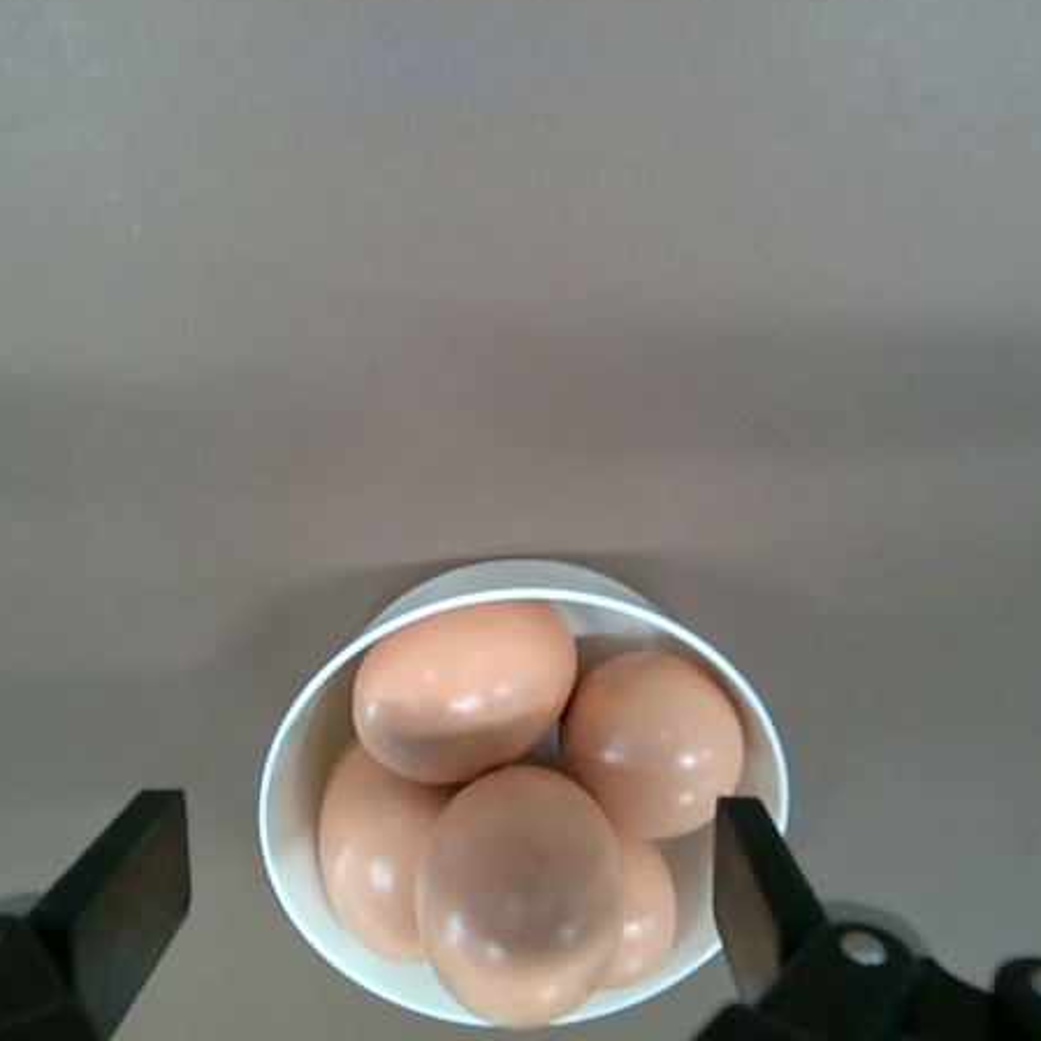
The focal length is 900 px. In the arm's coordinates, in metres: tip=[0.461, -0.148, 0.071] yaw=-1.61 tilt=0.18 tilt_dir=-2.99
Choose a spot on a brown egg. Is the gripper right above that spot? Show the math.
Brown egg: at (457, 692)
Going straight down, the gripper lands at: (461, 716)
Gap right in the picture ≈ 0.000 m
Gap up in the picture ≈ 0.005 m
Picture right, in the arm's axes = (cos(yaw), sin(yaw)) = (cos(-1.61), sin(-1.61)) = (-0.039, -0.999)
Picture up, in the arm's axes = (-sin(yaw), cos(yaw)) = (0.999, -0.039)
Move = gap right · picture right + gap up · picture up = 0.000 · (-0.039, -0.999) + 0.005 · (0.999, -0.039) = (0.005, 0.000) m
Target = tip + move = (0.461, -0.148) + (0.005, 0.000) = (0.466, -0.148) m
Length of the move = √(0.005² + 0.000²) = 0.005 m
Lined up (within 0.02 m)? 0.005 < 0.02, so yes
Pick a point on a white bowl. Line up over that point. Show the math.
White bowl: at (288, 845)
Going straight down, the gripper lands at: (461, 716)
Gap right in the picture ≈ -0.042 m
Gap up in the picture ≈ -0.037 m
Picture right, in the arm's axes = (cos(yaw), sin(yaw)) = (cos(-1.61), sin(-1.61)) = (-0.039, -0.999)
Picture up, in the arm's axes = (-sin(yaw), cos(yaw)) = (0.999, -0.039)
Move = gap right · picture right + gap up · picture up = -0.042 · (-0.039, -0.999) + (-0.037) · (0.999, -0.039) = (-0.035, 0.043) m
Target = tip + move = (0.461, -0.148) + (-0.035, 0.043) = (0.426, -0.105) m
Length of the move = √((-0.035)² + 0.043²) = 0.055 m
Lined up before the move (within 0.02 m)? 0.055 ≥ 0.02, so no
